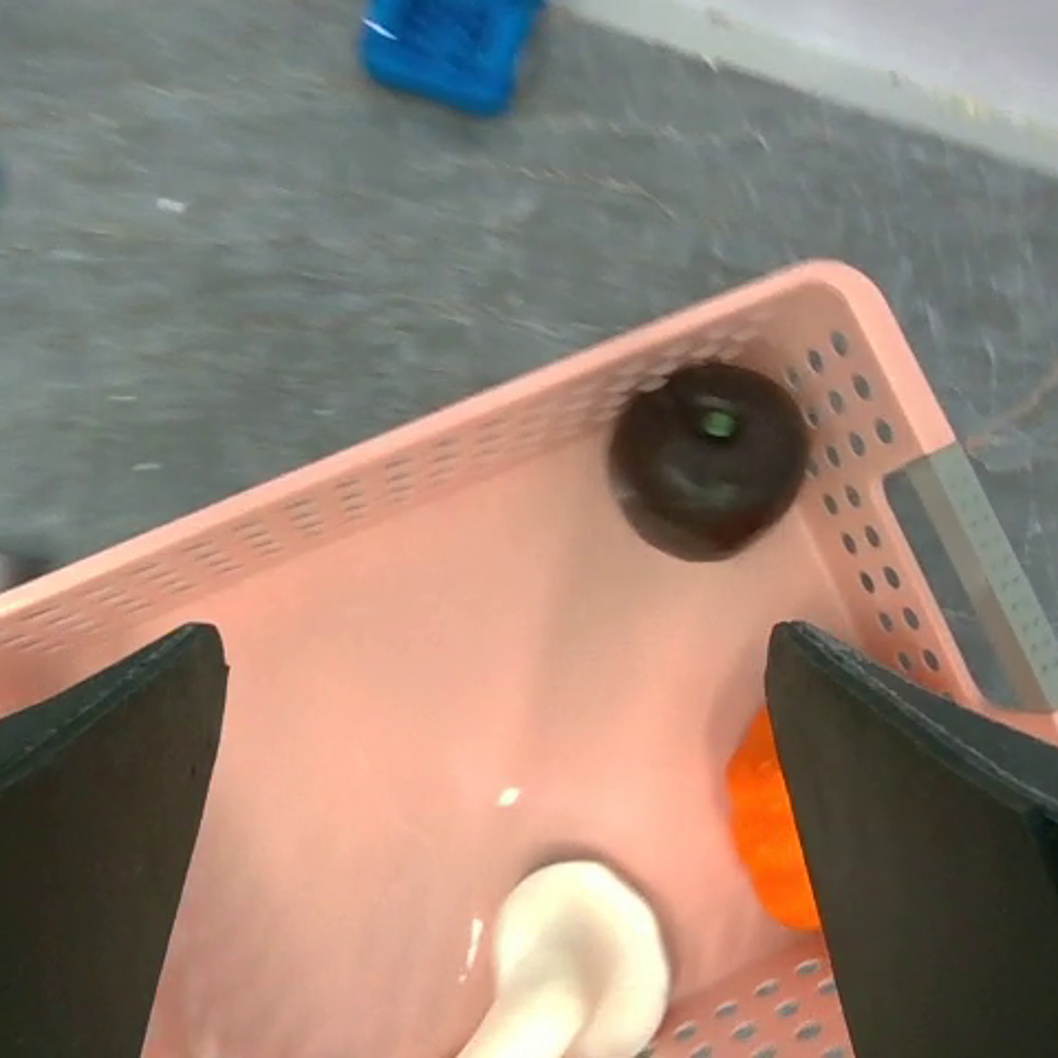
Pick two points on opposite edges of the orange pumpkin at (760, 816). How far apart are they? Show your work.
Actual size ≈ 5.6 cm
Endpoints: (743, 742), (785, 924)
Size in pixels = √((785 − 743)² + (924 − 742)²) = 187 px
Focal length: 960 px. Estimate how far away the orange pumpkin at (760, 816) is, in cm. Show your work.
Depth = focal length × actual size ÷ size in pixels = 960 × 5.6 ÷ 187 = 28.7 cm
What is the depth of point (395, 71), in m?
0.338
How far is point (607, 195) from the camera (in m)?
0.361
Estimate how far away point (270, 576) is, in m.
0.327
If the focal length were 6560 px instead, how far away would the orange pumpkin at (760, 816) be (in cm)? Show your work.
Depth = focal length × actual size ÷ size in pixels = 6560 × 5.6 ÷ 187 = 196.4 cm
